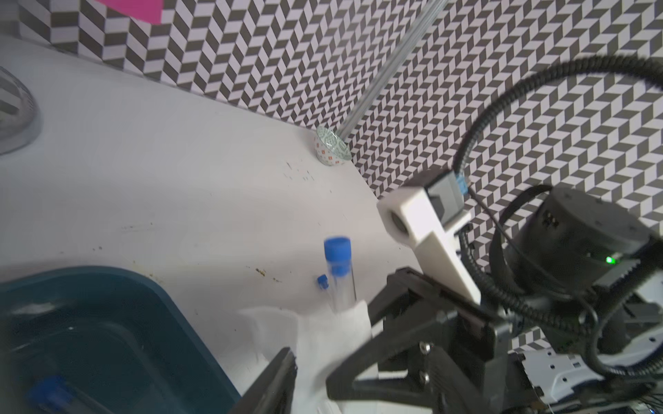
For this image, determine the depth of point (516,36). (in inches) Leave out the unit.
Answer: 22.9
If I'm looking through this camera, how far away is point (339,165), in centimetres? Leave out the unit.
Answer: 71.5
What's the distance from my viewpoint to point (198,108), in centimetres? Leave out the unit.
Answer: 44.2
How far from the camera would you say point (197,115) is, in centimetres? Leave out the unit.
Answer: 42.9
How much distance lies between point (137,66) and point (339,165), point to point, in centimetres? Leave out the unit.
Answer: 47.2
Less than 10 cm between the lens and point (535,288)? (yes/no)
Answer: no
